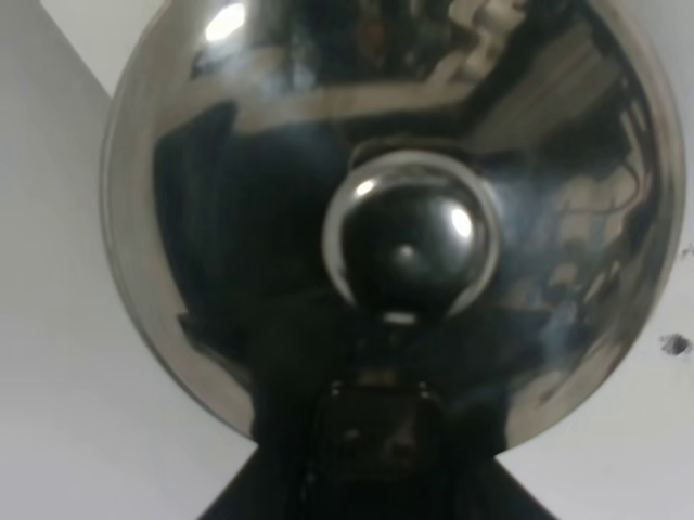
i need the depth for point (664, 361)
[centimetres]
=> Approximately 25.6 centimetres
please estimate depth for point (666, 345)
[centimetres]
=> Approximately 25.0 centimetres
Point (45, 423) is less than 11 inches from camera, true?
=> No
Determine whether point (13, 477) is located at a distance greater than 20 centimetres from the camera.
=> Yes
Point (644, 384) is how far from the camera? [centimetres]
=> Approximately 26.9 centimetres
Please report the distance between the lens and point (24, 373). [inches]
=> Approximately 14.5 inches
